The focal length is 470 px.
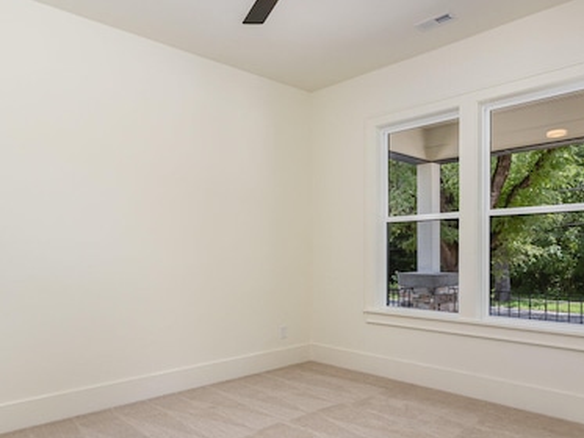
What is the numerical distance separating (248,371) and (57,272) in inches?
72.9

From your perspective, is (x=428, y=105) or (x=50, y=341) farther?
(x=428, y=105)

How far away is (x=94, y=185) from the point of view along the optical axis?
11.5 feet

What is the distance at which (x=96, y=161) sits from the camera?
3508 mm

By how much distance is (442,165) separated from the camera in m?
4.02

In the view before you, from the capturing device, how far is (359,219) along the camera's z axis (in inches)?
177

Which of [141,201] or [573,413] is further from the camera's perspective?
[141,201]

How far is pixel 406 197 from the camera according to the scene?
4.29 metres

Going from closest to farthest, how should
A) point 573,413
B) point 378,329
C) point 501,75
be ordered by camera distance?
point 573,413, point 501,75, point 378,329

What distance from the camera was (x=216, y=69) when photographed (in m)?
4.26

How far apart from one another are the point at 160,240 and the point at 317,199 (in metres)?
1.75

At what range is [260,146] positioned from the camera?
4.57 metres

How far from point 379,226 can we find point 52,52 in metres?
2.91

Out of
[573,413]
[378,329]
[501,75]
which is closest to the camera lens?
[573,413]

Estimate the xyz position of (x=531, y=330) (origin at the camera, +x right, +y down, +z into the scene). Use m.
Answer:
(1.69, 0.79, 3.19)

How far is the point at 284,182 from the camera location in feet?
15.5

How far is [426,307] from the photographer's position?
4.00m

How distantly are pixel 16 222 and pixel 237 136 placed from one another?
76.8 inches

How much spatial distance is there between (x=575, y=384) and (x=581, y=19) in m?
2.41

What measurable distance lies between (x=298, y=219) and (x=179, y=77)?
1.75 m

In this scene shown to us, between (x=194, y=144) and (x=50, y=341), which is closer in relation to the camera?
(x=50, y=341)

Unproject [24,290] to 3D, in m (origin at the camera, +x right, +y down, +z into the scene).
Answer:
(-1.74, 0.47, 3.13)

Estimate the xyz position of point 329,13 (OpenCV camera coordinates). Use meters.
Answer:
(0.27, -1.42, 3.35)
